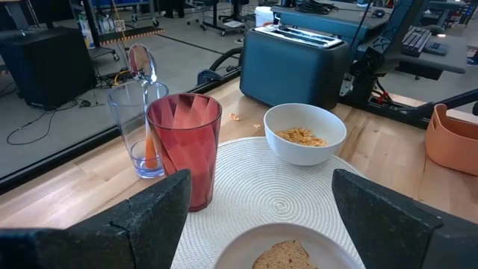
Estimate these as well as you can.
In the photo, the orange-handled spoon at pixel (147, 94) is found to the left of the gripper.
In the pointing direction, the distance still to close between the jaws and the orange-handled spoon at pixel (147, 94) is 27 cm.
